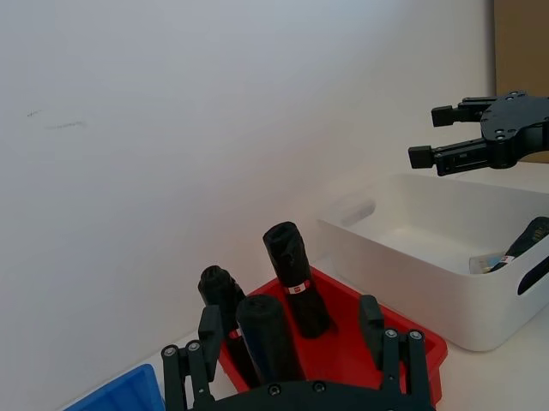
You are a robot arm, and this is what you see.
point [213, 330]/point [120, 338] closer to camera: Point [213, 330].
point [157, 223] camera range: 19.0 inches.
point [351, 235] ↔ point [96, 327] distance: 14.8 inches.
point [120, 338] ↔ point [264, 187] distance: 12.3 inches.
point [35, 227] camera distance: 16.2 inches.
